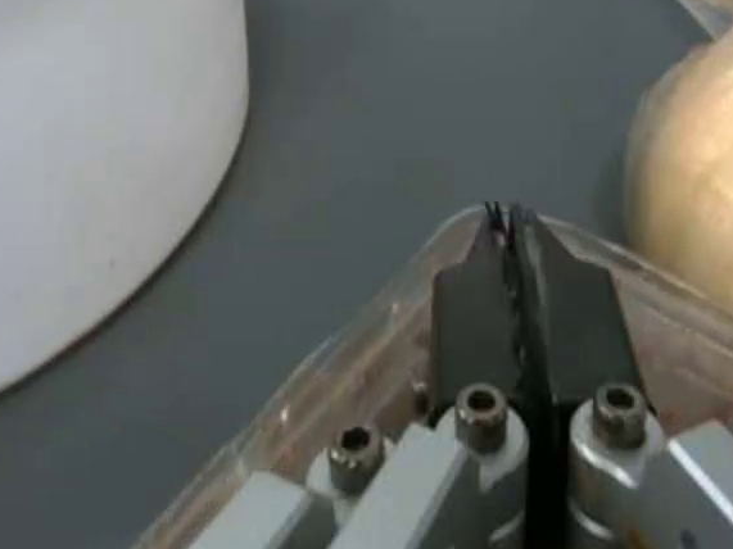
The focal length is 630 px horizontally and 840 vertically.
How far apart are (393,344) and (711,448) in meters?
0.09

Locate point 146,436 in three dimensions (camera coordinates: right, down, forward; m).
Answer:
(-0.056, 0.032, 0.174)

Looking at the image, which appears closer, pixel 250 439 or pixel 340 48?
pixel 250 439

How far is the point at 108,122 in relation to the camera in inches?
6.34

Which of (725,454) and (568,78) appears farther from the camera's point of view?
(568,78)

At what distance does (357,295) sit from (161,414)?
0.06 meters

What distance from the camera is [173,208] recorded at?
7.63 inches

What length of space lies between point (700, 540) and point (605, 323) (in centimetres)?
4.0

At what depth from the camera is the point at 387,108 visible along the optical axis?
233 millimetres

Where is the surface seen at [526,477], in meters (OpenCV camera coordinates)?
(0.024, 0.023, 0.093)

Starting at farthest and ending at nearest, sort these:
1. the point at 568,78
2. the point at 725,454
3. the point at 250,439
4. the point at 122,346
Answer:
the point at 568,78
the point at 122,346
the point at 250,439
the point at 725,454

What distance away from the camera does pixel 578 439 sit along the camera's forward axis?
9.0 cm

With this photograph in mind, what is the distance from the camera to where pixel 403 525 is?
0.07 metres

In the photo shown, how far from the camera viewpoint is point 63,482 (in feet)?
0.56

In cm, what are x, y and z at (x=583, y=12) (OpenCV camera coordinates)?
(9.1, -8.3, 25.1)

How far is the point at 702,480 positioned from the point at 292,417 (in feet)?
0.34

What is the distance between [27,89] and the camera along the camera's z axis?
0.14m

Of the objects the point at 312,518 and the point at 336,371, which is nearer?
the point at 312,518

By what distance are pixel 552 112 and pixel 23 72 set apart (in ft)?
0.52

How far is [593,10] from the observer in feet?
0.82

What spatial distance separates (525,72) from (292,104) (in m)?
0.09

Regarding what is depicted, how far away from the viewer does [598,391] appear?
92 mm

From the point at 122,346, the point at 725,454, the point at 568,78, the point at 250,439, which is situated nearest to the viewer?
the point at 725,454
